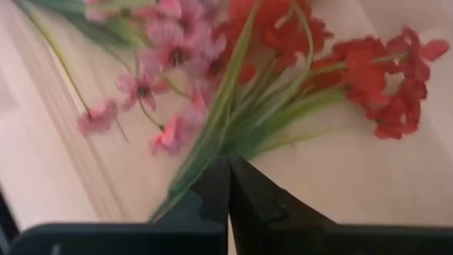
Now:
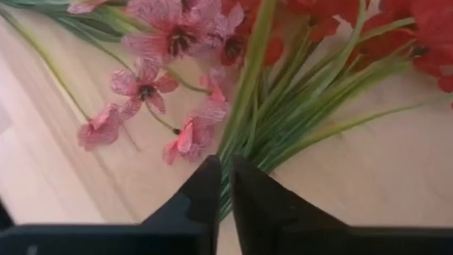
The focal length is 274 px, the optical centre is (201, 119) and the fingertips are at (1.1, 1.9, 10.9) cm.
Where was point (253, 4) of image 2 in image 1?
[234, 37]
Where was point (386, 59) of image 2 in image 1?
[328, 90]
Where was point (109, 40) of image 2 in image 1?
[115, 45]
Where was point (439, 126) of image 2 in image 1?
[365, 146]
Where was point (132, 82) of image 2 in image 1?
[134, 83]
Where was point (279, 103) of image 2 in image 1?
[247, 114]
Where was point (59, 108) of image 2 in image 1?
[62, 96]
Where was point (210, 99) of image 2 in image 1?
[193, 105]
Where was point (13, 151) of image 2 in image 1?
[14, 132]
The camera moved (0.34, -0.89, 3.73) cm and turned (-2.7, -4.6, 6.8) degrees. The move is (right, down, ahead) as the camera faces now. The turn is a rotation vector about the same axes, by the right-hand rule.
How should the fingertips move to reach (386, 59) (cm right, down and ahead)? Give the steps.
Match in image 1: (328, 90)
Lens distortion: small
With the camera's turn undone = (328, 90) rotated by (2.7, 4.6, -6.8) degrees = (351, 58)
Disparity in x = 351 - 386 = -35 px
Pixels from centre = 351 - 201 = 150 px
Depth = (focal length × move right - pixels from centre × move ahead) / disparity = (274 × 0.34 - 150 × 3.73) / (-35) = (93.16 - 559.5) / (-35) = -466.34 / (-35) = 13.3 cm
Right of the camera = (x - centre x) × depth / focal length = (386 - 201) × 13.3 / 274 = 9.0 cm
Down from the camera = (y - centre y) × depth / focal length = (59 - 119) × 13.3 / 274 = -2.9 cm
From the fingertips = (right, down, depth) - fingertips = (9.0, -2.9, 13.3) - (1.1, 1.9, 10.9) = (7.9, -4.8, 2.4) cm
Is that point where the fingertips would close? no
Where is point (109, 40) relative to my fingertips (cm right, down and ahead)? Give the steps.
Match in image 1: (115, 45)
Lens distortion: small
With the camera's turn undone = (115, 45) rotated by (2.7, 4.6, -6.8) degrees = (129, 42)
Disparity in x = 129 - 109 = 20 px
Pixels from centre = 129 - 201 = -72 px
Depth = (focal length × move right - pixels from centre × move ahead) / disparity = (274 × 0.34 - (-72) × 3.73) / 20 = (93.16 - (-268.56)) / 20 = 361.72 / 20 = 18.1 cm
Right of the camera = (x - centre x) × depth / focal length = (109 - 201) × 18.1 / 274 = -6.1 cm
Down from the camera = (y - centre y) × depth / focal length = (40 - 119) × 18.1 / 274 = -5.2 cm
From the fingertips = (right, down, depth) - fingertips = (-6.1, -5.2, 18.1) - (1.1, 1.9, 10.9) = (-7.2, -7.1, 7.2) cm
Is that point where the fingertips would close? no
